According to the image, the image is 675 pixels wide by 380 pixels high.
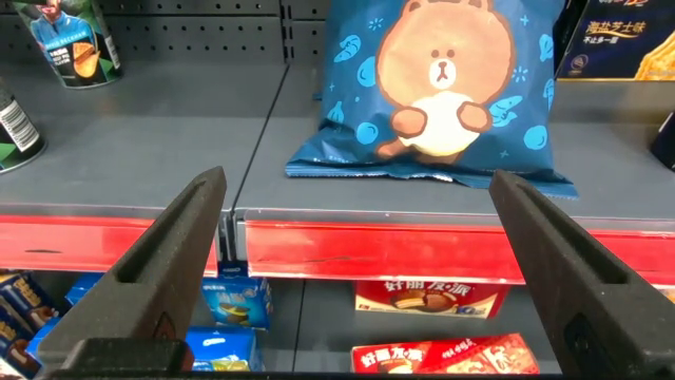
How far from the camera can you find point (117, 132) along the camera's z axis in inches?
12.21

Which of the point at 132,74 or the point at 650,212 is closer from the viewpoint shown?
the point at 650,212

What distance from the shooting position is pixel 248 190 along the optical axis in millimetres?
245

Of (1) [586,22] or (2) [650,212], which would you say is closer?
(2) [650,212]

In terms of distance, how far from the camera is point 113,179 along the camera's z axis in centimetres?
25.8

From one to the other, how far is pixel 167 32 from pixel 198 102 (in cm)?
15.0

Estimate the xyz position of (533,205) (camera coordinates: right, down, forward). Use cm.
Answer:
(5.7, 0.4, 10.2)

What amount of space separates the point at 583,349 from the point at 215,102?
35.1 centimetres

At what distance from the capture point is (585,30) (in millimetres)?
352

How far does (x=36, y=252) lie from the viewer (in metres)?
0.24

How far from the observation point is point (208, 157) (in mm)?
278

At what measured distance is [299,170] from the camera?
0.813ft

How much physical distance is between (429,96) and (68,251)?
262mm

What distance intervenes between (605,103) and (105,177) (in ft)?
1.49

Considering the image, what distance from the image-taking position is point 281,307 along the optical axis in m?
0.60

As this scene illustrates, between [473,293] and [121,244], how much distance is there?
494mm

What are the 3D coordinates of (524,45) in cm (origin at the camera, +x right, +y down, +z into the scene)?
(11.1, -8.6, 20.6)

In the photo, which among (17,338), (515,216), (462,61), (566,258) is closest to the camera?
(566,258)

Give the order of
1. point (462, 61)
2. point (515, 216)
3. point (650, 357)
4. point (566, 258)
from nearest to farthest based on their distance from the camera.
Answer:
point (650, 357) → point (566, 258) → point (515, 216) → point (462, 61)

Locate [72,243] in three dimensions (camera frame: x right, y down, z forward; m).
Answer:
(-0.180, 0.036, 0.235)

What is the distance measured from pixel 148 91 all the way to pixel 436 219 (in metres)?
0.33

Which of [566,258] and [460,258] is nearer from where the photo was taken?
[566,258]

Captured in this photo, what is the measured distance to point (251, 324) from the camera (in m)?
0.55
